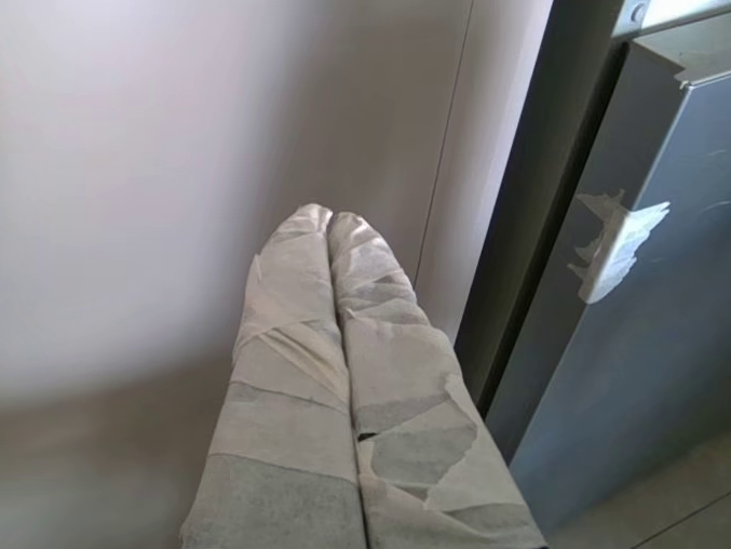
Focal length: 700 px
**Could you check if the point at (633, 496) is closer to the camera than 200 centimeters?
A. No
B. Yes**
B. Yes

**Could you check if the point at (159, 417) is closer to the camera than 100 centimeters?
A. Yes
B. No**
A. Yes

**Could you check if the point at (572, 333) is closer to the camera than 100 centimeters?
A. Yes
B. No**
A. Yes

